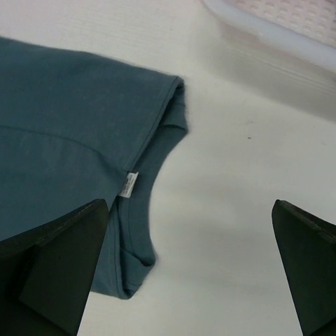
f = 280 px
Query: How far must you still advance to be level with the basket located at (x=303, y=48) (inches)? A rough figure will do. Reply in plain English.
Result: Projected onto the approach axis, the distance from the fingertips to the basket located at (x=303, y=48) comes to 5 inches.
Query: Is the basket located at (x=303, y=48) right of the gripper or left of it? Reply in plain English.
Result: Measured against the claw, the basket located at (x=303, y=48) lies right.
